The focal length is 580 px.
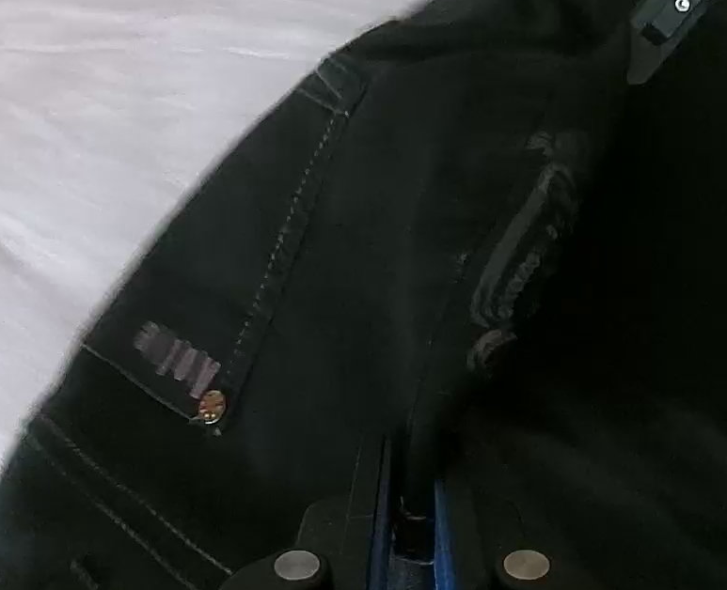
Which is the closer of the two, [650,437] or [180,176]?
[650,437]

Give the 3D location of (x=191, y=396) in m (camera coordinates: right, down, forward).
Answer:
(-0.085, 0.049, 0.274)

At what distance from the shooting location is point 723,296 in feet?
0.70

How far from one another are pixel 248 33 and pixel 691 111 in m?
0.35

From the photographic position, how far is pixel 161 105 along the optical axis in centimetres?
42.0

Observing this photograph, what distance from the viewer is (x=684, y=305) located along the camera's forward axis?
0.714 ft

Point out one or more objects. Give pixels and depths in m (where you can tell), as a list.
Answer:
- bed [70, 74]: 0.489 m
- black jeans [389, 225]

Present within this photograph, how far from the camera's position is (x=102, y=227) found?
36.7cm

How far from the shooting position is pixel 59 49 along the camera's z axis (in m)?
0.53

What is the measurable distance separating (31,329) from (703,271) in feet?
1.28

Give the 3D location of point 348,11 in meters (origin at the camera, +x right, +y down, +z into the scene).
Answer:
(-0.016, -0.227, 0.427)

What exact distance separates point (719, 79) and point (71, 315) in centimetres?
39.9

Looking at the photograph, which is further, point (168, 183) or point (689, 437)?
point (168, 183)

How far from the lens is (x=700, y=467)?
0.633ft

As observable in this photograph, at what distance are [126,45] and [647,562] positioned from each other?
0.56 m

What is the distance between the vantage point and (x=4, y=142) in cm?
46.3

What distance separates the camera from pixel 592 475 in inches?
7.92
